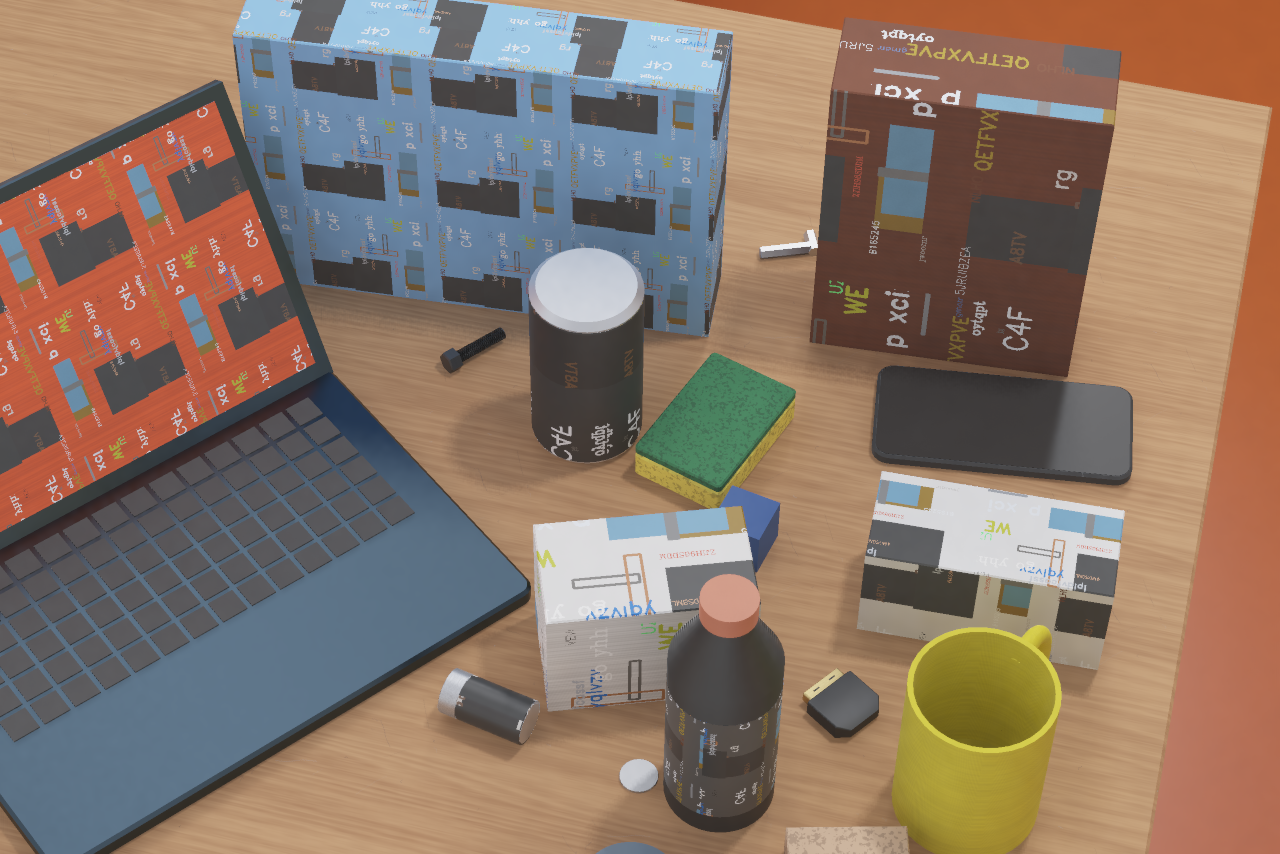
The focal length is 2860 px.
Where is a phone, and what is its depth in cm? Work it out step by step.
Position in the image: (1003, 425)
Edge pixels: (874, 413), (1132, 437)
Size in the image = √((1132 - 874)² + (437 - 413)²) = 259 px
Real size ≈ 15.4 cm
Distance from the camera = focal length × real size / size in the image = 2860 × 15.4 / 259 = 170.1 cm
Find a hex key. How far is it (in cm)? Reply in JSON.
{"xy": [792, 248], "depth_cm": 180.0}
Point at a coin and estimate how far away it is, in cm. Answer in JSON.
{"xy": [638, 776], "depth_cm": 154.5}
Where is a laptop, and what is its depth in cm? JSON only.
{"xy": [191, 493], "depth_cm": 165.8}
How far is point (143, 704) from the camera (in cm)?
156.0
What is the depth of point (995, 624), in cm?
158.5
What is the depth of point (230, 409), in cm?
169.0
